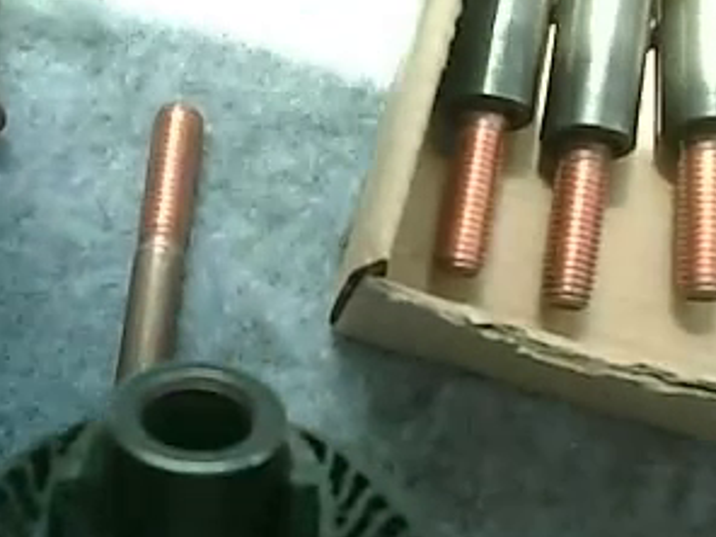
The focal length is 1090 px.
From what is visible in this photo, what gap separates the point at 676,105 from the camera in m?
0.216

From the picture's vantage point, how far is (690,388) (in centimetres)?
16.7

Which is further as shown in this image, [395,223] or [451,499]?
[451,499]

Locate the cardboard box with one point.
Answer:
(608, 335)

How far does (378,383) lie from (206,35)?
0.078m

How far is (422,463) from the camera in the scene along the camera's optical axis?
202 millimetres

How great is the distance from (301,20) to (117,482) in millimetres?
131

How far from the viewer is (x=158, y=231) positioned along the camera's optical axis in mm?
198

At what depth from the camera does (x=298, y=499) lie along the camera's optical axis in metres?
0.117

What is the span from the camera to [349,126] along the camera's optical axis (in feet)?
0.712

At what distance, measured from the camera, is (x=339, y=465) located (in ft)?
0.395

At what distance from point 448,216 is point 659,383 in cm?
5.6

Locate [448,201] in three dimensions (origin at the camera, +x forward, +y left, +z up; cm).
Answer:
(20.8, -1.7, 1.3)

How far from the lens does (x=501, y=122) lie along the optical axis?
0.691 ft

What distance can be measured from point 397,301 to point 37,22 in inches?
3.99

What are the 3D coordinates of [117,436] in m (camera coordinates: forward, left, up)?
(0.113, 0.025, -0.018)

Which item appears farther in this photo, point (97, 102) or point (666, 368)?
point (97, 102)
